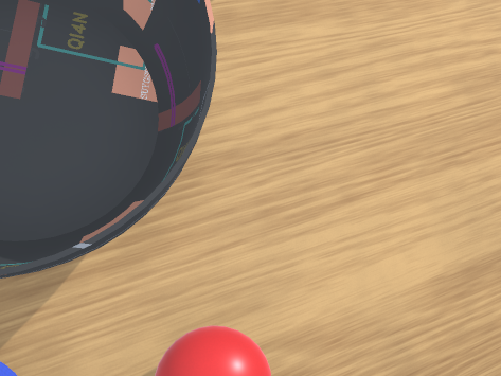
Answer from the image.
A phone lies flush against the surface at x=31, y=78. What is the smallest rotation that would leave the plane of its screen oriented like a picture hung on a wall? 90°
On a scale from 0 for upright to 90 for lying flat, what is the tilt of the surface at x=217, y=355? 52°
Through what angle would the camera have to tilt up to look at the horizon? 72°
